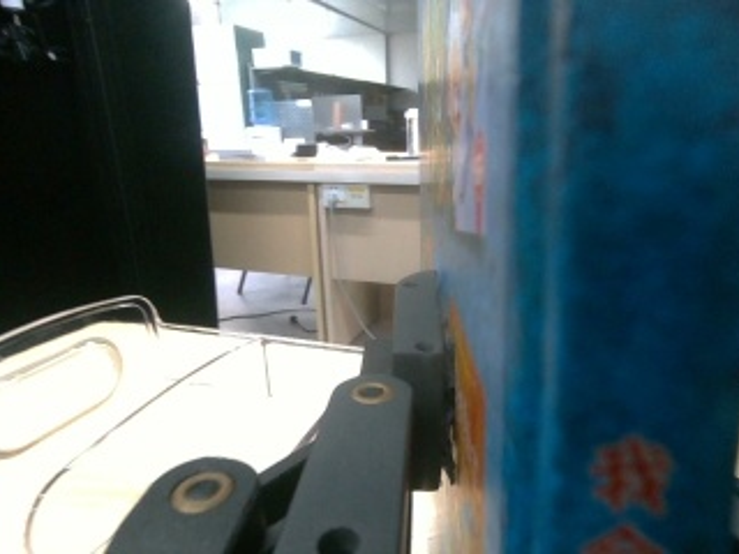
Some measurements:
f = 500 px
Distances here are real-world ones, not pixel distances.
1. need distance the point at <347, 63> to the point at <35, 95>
approx 3.0m
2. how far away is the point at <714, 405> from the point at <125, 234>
~1.6m
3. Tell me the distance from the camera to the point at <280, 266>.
1.8m, roughly.
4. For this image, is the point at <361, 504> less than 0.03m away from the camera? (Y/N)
N.
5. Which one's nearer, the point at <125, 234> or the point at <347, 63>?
The point at <125, 234> is in front.
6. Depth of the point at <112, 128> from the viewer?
1.4m.
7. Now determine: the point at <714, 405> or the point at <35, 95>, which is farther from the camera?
The point at <35, 95>, it's more distant.
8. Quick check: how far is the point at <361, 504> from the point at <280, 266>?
Close to 1.8m.
